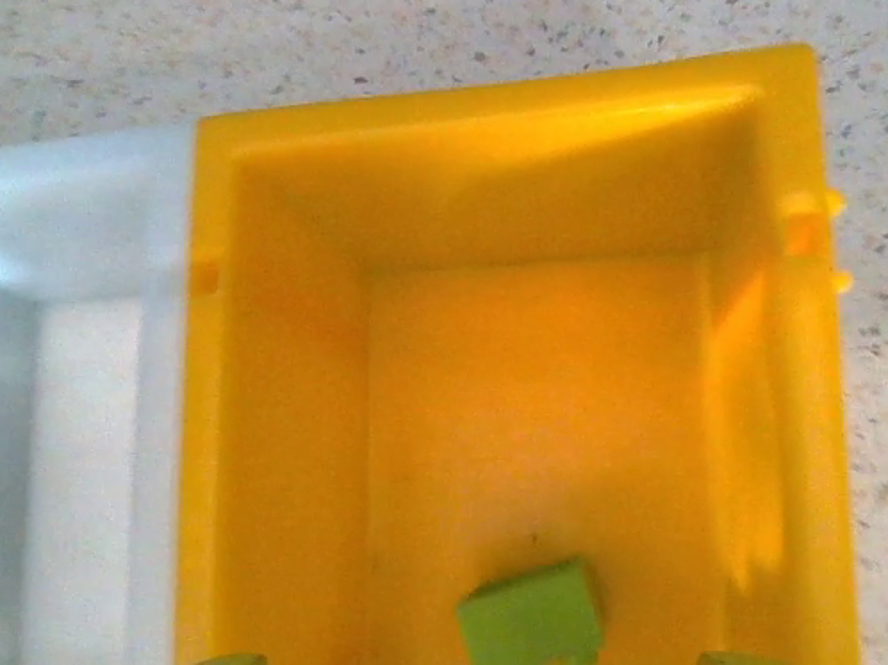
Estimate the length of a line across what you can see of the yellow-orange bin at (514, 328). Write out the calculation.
Actual span ~ 11.9 cm
Edges: (181, 474), (842, 442)
Span in pixels = sqrt((842 - 181)**2 + (474 - 442)**2) = 662 px
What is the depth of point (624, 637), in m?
0.187
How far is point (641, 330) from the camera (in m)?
0.194
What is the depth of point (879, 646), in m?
0.177
